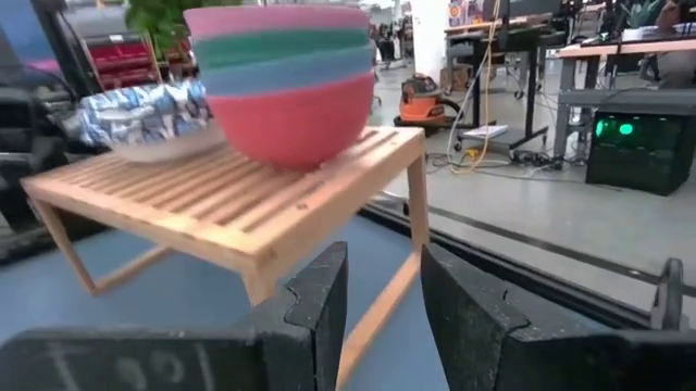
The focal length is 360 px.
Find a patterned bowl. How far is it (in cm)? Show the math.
Position in the image: (148, 120)
Edge pixels: (144, 86), (155, 161)
Apparent span = √((155 - 144)² + (161 - 86)²) = 76 px
True span ≈ 7.9 cm
Depth = focal length × true span / apparent span = 360 × 7.9 / 76 = 37.4 cm
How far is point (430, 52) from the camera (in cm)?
534.8
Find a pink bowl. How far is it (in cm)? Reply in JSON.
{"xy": [213, 21], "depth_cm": 24.3}
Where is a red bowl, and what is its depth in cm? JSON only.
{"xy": [290, 128], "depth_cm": 26.8}
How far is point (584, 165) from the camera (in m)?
2.78
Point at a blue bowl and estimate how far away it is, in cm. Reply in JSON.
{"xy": [315, 70], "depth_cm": 25.2}
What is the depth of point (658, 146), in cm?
213.5
